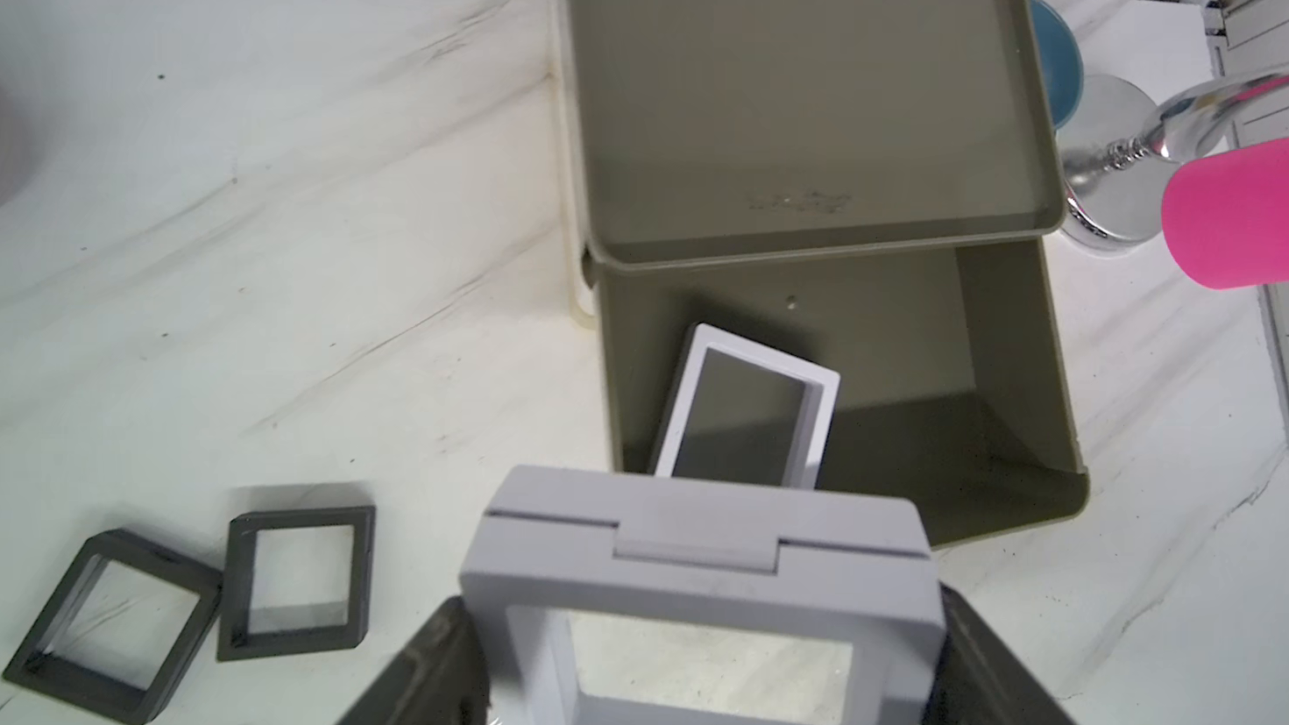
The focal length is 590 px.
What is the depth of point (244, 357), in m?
0.35
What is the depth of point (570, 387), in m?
0.39
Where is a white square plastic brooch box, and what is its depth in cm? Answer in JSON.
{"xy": [789, 561], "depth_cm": 7.8}
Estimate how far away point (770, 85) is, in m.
0.22
